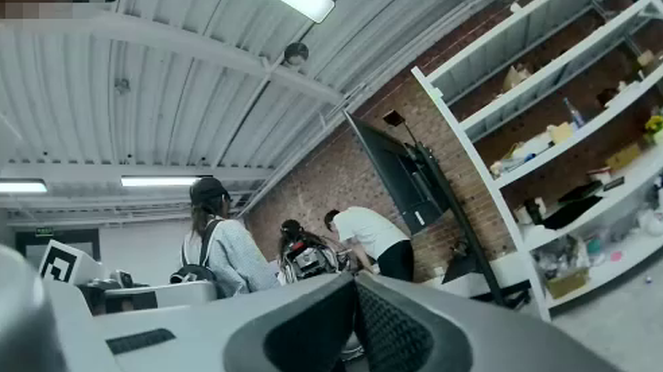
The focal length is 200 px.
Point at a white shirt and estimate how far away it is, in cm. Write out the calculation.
Position in the image: (361, 224)
Edge pixels: (362, 245), (379, 214)
Size in pixels = sqrt((379 - 362)^2 + (245 - 214)^2) = 35 px
Actual size ≈ 29.8 cm
Depth = focal length * actual size / size in pixels = 200 * 29.8 / 35 = 170.3 cm
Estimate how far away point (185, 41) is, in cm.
109.0
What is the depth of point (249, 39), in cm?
148.0
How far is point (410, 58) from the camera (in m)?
2.036
